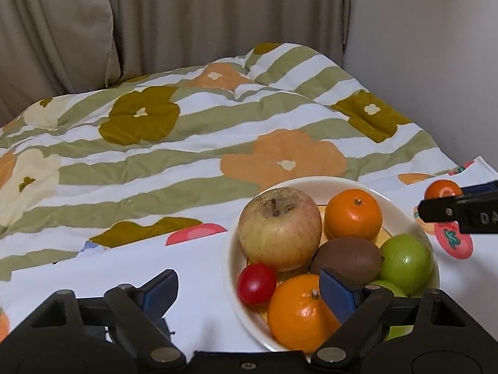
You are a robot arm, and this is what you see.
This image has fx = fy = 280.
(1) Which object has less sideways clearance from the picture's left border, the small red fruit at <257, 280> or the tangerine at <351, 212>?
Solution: the small red fruit
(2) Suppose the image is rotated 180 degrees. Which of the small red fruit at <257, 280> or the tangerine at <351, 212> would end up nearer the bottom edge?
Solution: the tangerine
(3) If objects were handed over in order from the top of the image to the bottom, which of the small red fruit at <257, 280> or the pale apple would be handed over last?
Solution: the small red fruit
